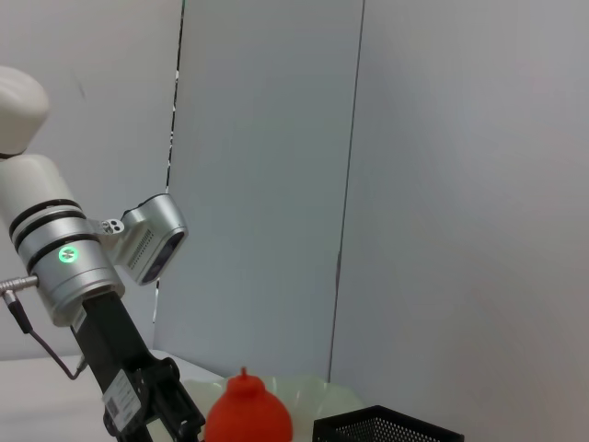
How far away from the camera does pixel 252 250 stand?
0.873 metres

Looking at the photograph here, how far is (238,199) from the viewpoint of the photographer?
35.69 inches

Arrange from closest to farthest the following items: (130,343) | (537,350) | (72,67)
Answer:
1. (130,343)
2. (537,350)
3. (72,67)

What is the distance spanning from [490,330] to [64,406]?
50.2 centimetres

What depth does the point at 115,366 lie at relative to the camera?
16.96 inches

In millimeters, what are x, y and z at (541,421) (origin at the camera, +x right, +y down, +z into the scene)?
(245, 202, 572)

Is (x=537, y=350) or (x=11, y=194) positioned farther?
(x=537, y=350)

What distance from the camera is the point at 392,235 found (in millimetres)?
708

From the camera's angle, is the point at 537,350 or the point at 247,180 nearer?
the point at 537,350

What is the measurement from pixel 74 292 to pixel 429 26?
0.522 m

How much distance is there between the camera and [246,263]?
0.880 m

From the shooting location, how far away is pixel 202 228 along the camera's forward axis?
0.959 meters

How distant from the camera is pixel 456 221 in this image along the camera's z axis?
2.143 feet

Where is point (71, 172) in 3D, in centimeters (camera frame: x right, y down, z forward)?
(-36.8, -8.0, 90.2)

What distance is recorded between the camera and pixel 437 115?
684mm

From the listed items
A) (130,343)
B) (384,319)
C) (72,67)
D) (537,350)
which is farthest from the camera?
(72,67)

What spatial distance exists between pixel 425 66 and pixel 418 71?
0.011 meters

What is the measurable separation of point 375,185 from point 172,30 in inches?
21.38

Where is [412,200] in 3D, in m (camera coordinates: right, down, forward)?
(0.140, -0.028, 0.694)

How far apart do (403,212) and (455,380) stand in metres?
0.208

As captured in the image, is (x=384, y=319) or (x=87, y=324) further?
(x=384, y=319)

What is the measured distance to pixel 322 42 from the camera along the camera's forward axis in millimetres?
820

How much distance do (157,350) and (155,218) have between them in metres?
0.548
